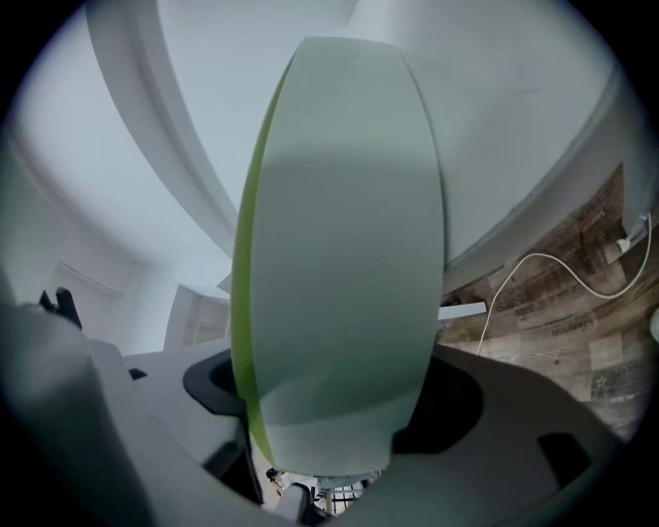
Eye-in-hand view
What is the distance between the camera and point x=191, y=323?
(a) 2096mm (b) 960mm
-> a
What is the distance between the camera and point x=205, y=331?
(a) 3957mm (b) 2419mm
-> b
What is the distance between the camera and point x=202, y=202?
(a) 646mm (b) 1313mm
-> a
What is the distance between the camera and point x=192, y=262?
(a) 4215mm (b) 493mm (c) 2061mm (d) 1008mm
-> d
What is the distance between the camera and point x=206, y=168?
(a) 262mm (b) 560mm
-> b
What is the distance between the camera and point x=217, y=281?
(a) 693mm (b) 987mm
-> b
